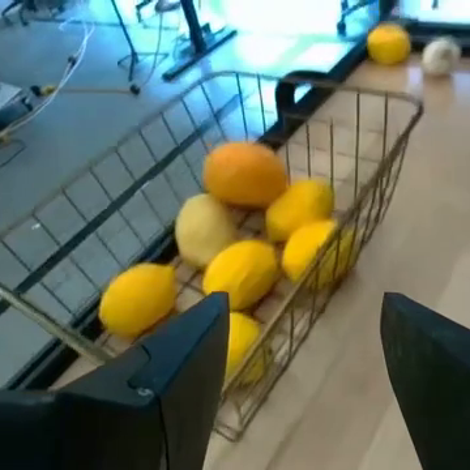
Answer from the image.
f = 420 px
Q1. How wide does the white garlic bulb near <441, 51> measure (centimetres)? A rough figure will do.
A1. 5 cm.

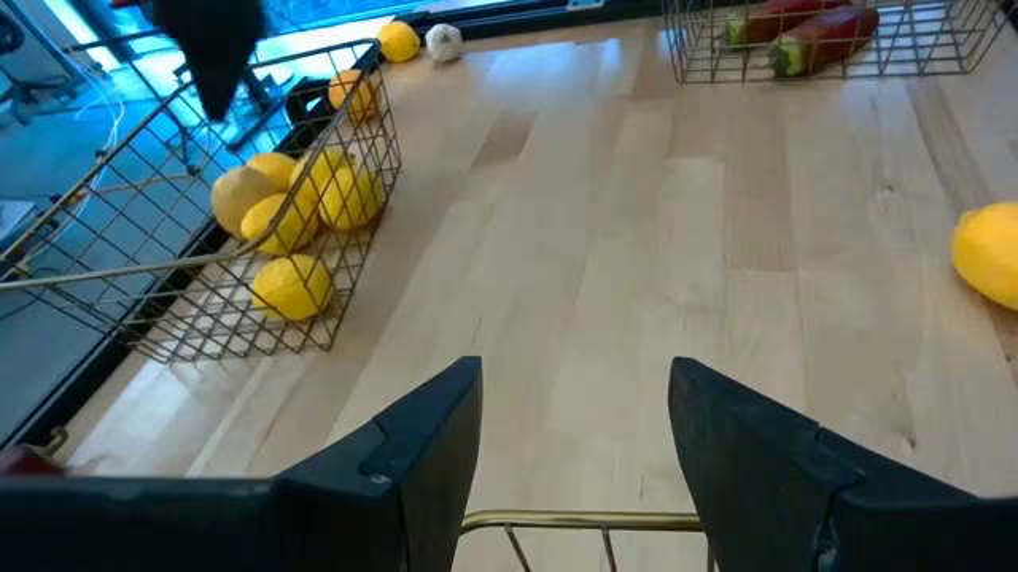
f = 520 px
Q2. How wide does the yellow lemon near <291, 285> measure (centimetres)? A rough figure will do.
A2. 6 cm.

